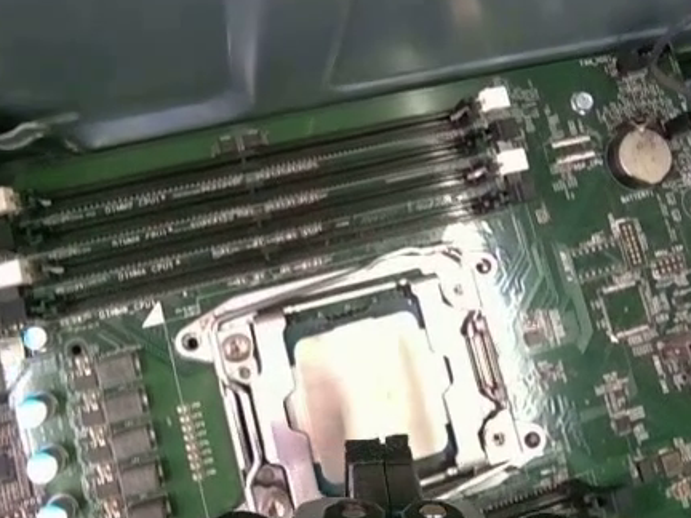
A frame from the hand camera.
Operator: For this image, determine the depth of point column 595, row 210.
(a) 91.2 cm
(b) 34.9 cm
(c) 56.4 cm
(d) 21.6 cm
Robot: (d) 21.6 cm
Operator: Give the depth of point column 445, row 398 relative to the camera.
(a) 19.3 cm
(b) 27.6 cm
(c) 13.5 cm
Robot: (a) 19.3 cm
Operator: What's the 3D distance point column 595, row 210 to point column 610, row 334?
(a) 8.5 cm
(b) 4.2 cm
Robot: (b) 4.2 cm
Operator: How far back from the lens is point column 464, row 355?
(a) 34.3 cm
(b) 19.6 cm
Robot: (b) 19.6 cm
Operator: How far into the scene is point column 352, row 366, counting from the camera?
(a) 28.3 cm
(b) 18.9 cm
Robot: (b) 18.9 cm
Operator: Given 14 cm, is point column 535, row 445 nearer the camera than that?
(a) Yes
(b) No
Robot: (b) No
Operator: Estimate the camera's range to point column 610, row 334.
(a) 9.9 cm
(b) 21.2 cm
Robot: (b) 21.2 cm
